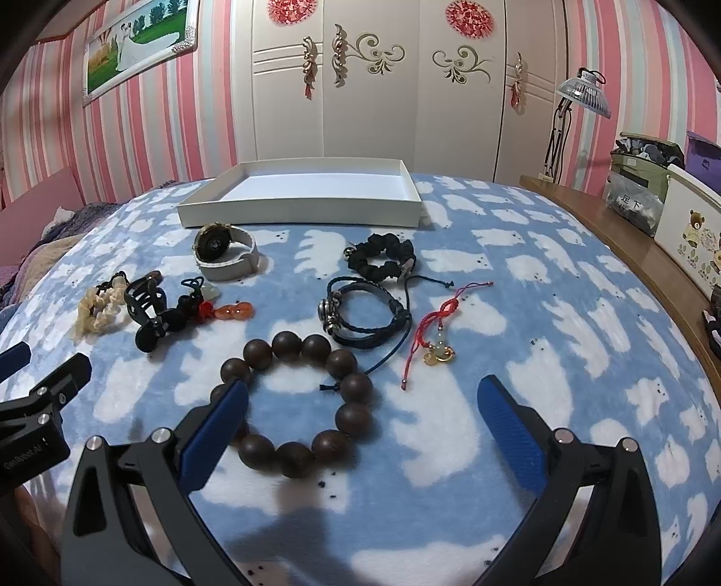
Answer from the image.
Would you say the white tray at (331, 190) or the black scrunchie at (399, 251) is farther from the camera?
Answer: The farther one is the white tray.
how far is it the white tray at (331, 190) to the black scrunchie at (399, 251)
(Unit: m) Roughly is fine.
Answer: That's roughly 0.23 metres.
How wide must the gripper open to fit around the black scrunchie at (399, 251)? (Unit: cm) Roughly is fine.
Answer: 6 centimetres wide.
